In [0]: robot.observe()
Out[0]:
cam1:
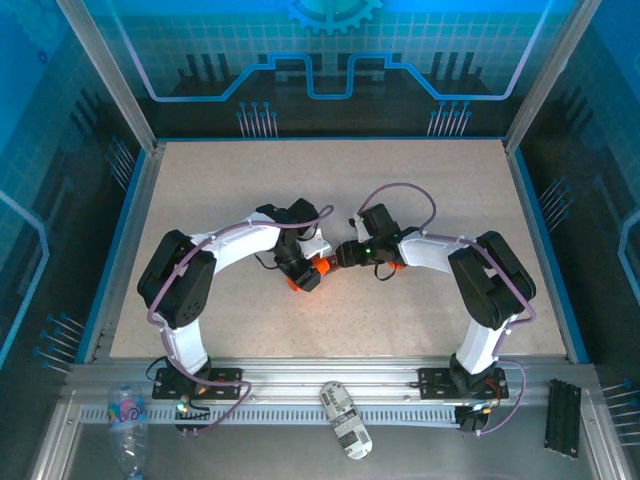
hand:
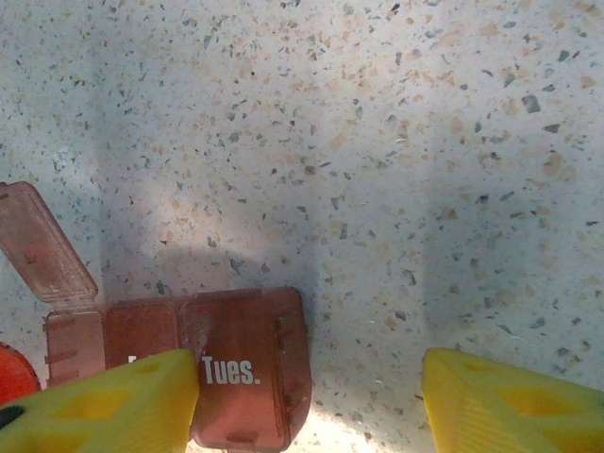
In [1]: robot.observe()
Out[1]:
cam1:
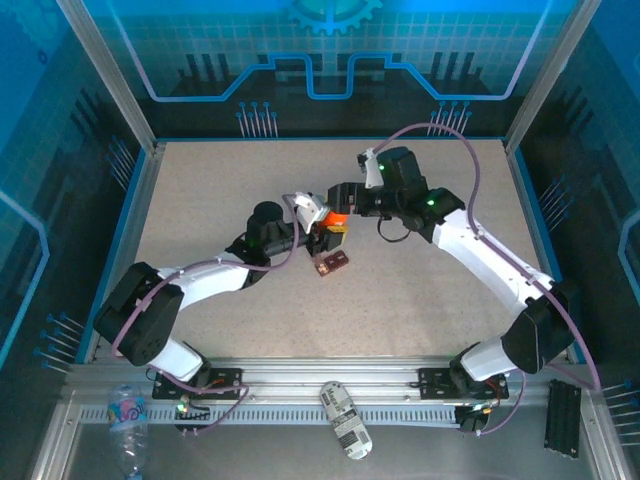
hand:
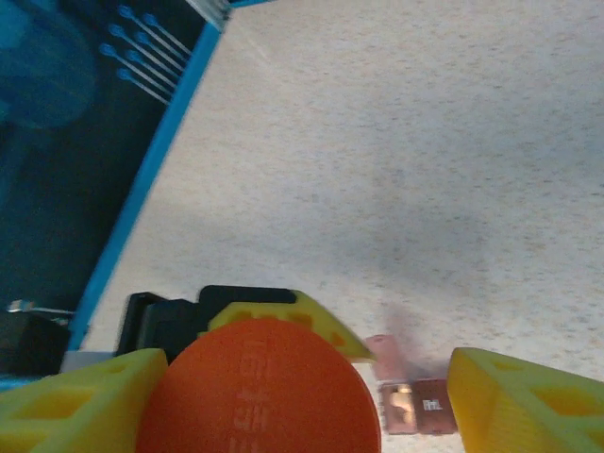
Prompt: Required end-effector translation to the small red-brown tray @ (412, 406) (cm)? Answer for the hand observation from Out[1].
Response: right by 8.6, down by 18.6, forward by 13.5

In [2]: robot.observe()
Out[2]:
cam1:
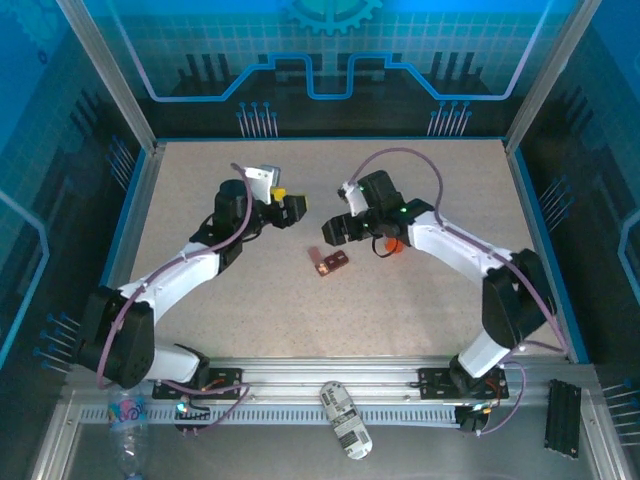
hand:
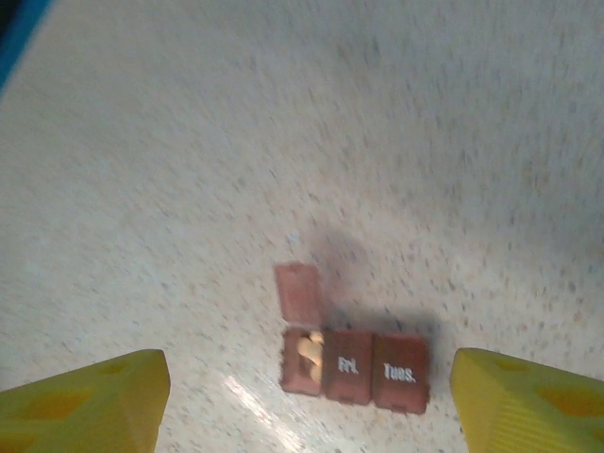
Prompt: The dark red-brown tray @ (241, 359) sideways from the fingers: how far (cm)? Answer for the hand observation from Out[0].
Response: left by 1.8

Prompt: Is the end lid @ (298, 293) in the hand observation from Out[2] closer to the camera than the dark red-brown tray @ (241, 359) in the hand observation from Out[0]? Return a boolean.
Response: False

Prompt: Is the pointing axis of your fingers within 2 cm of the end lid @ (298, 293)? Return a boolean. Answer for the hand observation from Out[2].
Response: False

